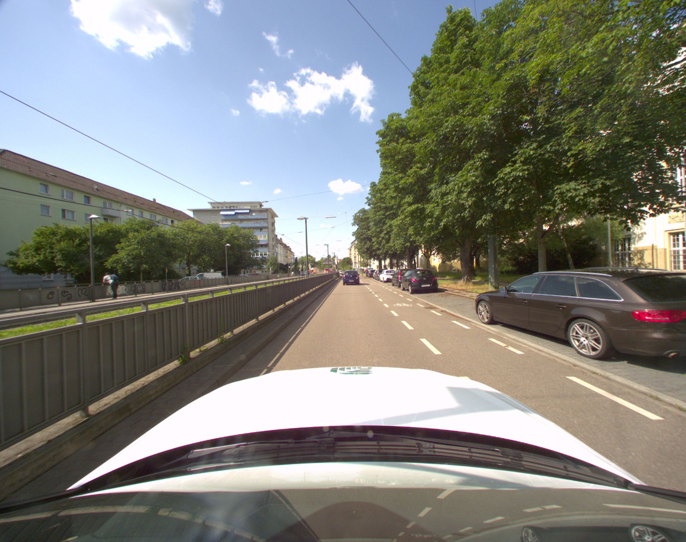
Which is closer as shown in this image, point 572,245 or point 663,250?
point 663,250

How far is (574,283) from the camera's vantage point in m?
4.60

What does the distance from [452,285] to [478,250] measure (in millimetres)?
10781

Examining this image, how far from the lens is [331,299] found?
43.2 feet

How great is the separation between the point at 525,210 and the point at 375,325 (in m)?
9.58

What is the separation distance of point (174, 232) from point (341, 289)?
33913 mm

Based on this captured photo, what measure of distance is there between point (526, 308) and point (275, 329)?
18.7ft

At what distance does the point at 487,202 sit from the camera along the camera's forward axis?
9.59 m

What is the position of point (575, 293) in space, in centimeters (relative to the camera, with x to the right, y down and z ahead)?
(407, 43, 459)

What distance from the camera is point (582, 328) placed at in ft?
14.2

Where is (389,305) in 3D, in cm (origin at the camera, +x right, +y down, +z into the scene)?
(178, 153, 1100)

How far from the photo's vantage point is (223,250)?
1951 inches

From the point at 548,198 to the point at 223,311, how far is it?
1062 centimetres

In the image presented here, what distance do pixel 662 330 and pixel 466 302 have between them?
7520mm

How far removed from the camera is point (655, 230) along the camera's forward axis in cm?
2085

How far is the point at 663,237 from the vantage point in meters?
20.5

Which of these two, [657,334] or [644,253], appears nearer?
[657,334]

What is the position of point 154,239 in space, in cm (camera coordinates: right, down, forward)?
(-2130, -328, 2831)

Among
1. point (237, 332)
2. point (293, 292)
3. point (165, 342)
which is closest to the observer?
point (165, 342)

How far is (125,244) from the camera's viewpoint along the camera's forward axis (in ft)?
88.5

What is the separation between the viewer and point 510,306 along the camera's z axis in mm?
5973

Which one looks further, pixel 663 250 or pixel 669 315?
pixel 663 250

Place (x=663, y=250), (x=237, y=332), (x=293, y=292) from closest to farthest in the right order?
1. (x=237, y=332)
2. (x=293, y=292)
3. (x=663, y=250)
